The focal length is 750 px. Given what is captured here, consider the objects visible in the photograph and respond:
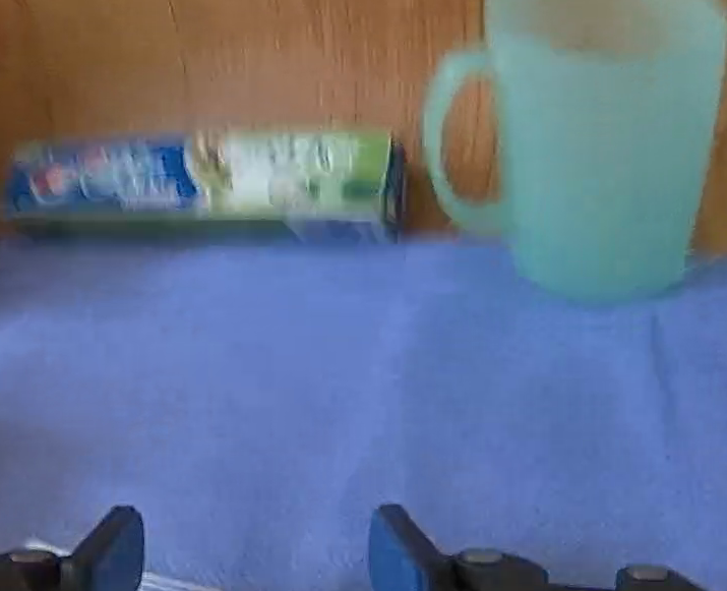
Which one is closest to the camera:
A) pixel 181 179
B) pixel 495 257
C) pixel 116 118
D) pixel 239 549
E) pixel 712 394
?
pixel 239 549

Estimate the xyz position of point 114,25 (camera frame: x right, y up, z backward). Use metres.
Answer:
(-0.125, 0.142, -0.361)

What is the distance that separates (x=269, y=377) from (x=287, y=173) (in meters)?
0.106

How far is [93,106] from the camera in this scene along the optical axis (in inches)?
15.34

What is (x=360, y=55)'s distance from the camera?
342mm

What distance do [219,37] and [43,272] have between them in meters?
0.142

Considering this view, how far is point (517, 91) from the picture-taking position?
0.778 feet

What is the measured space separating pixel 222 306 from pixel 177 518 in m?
0.099

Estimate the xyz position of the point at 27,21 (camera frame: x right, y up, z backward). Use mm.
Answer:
(-179, 154, -369)

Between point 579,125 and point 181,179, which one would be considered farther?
point 181,179

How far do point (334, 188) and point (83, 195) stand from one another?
119 millimetres

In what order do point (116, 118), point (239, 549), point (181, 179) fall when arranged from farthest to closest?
point (116, 118)
point (181, 179)
point (239, 549)

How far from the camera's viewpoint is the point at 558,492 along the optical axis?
185 mm

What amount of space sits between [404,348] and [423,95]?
0.493 ft

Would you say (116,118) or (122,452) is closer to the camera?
(122,452)

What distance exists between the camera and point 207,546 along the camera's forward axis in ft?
0.601

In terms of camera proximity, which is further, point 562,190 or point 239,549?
point 562,190

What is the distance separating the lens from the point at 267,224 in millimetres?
306

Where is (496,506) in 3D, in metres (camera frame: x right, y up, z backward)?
(0.034, -0.052, -0.184)

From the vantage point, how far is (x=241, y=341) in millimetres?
256

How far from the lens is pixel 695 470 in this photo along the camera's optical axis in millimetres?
182

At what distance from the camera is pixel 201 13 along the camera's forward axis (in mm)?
347

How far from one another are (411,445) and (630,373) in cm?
7.1
